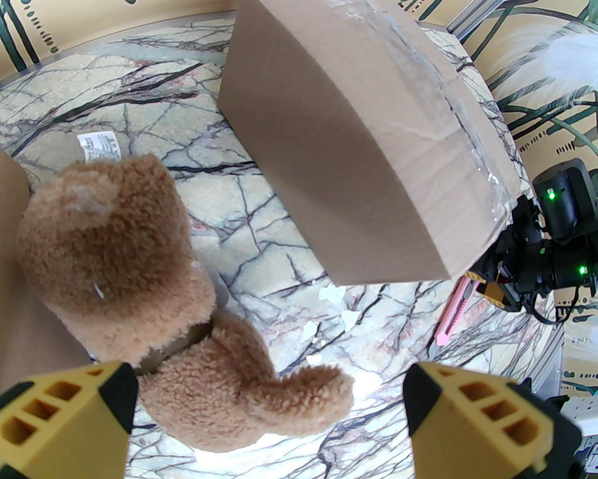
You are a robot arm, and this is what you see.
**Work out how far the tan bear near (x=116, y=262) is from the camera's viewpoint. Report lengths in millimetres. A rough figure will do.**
About 141 mm.

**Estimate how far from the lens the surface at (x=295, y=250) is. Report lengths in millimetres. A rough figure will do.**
Approximately 306 mm.

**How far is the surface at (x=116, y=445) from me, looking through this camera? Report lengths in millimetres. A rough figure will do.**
The surface at (x=116, y=445) sits about 68 mm away.

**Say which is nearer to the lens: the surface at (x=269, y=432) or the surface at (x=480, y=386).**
The surface at (x=480, y=386).

